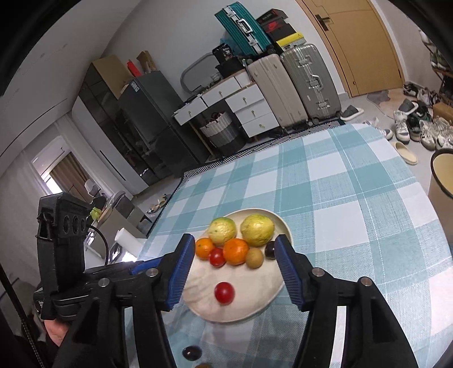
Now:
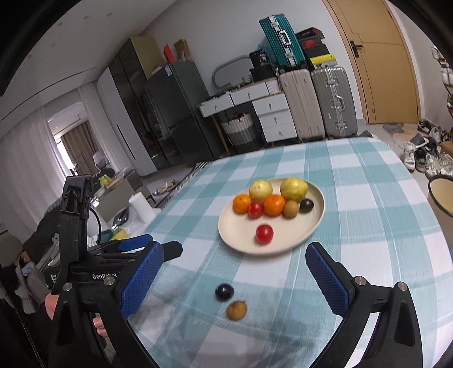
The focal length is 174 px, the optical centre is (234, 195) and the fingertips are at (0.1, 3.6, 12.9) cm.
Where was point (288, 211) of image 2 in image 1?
[250, 262]
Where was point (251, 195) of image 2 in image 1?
[211, 239]
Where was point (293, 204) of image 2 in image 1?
[255, 253]
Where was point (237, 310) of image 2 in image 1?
out of view
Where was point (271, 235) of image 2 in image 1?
[232, 294]
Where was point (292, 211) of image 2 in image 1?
[255, 261]
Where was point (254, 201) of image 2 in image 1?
[215, 247]
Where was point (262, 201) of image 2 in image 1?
[223, 246]
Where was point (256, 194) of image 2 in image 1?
[216, 239]
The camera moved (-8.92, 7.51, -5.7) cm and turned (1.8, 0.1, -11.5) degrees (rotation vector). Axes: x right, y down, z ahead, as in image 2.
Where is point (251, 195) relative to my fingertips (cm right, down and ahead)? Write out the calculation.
In image 1: (211, 239)
Lens distortion: small
Corrected for the turn = (211, 239) rotated by (-1.8, -0.1, 11.5) degrees = (202, 239)
Disparity in x = 202 − 251 = -49 px
Pixels from centre = 202 − 234 = -32 px
Depth = (focal length × move right − pixels from centre × move ahead) ÷ disparity = (174 × (-8.92) − (-32) × (-5.7)) ÷ (-49) = (-1552.08 − 182.4) ÷ (-49) = -1734.48 ÷ (-49) = 35.4 cm
Right of the camera = (x − centre x) × depth ÷ focal length = (251 − 234) × 35.4 ÷ 174 = 3.5 cm
Down from the camera = (y − centre y) × depth ÷ focal length = (195 − 195) × 35.4 ÷ 174 = 0.0 cm
Offset = (right, down, depth) − fingertips = (3.5, 0.0, 35.4) − (0.1, 3.6, 12.9) = (3.4, -3.6, 22.5) cm
Between the fingers? no
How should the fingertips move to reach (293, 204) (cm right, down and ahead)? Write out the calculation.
In image 1: (255, 253)
Lens distortion: small
Corrected for the turn = (255, 253) rotated by (-1.8, -0.1, 11.5) degrees = (242, 262)
Disparity in y = 262 − 204 = 58 px
Pixels from centre = 262 − 195 = 67 px
Depth = (focal length × move down − pixels from centre × move ahead) ÷ disparity = (174 × 7.51 − 67 × (-5.7)) ÷ 58 = (1306.74 − (-381.9)) ÷ 58 = 1688.64 ÷ 58 = 29.1 cm
Right of the camera ≈ 10.2 cm
Down from the camera ≈ 1.5 cm
Offset = (right, down, depth) − fingertips = (10.2, 1.5, 29.1) − (0.1, 3.6, 12.9) = (10.1, -2.1, 16.2) cm
Between the fingers? no
